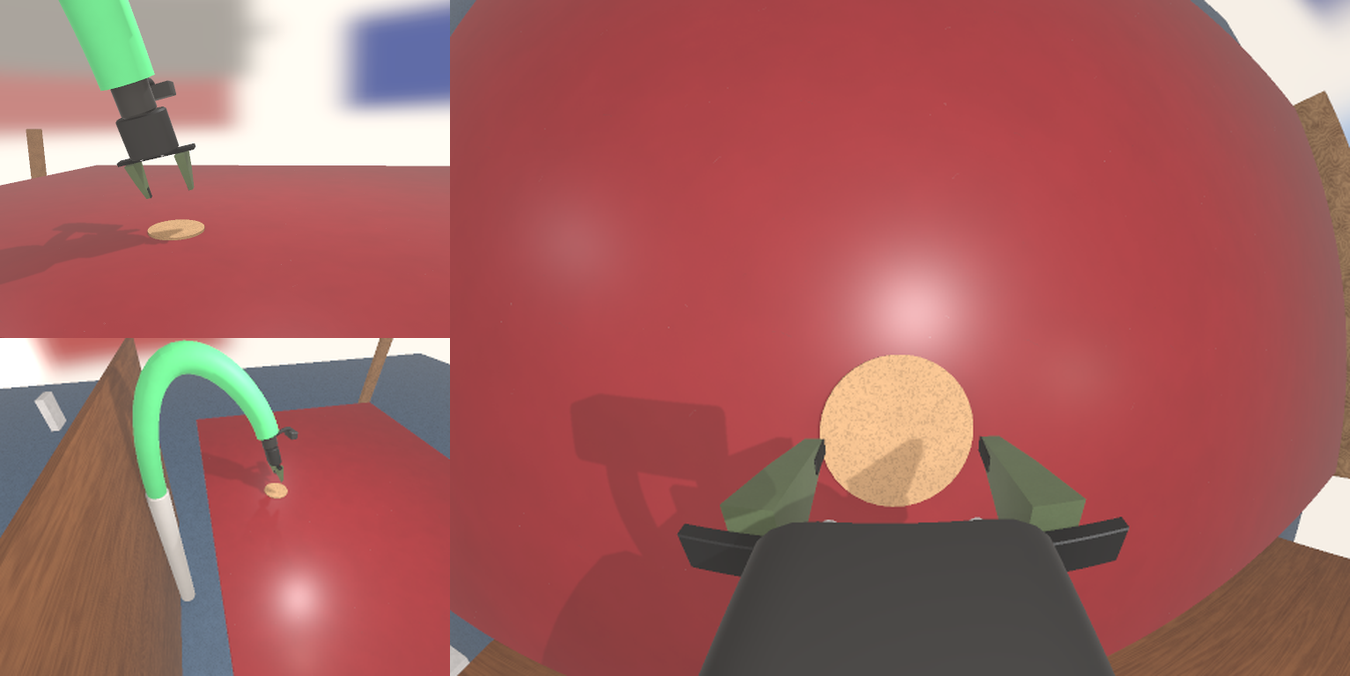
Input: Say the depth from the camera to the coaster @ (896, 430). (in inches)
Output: Approx. 8.0 inches.
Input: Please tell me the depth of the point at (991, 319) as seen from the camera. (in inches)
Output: Approx. 8.8 inches.
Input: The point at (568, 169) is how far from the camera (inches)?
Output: Approx. 6.6 inches.
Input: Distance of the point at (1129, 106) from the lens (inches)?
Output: Approx. 10.6 inches.
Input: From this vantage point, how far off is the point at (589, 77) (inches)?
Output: Approx. 6.6 inches.
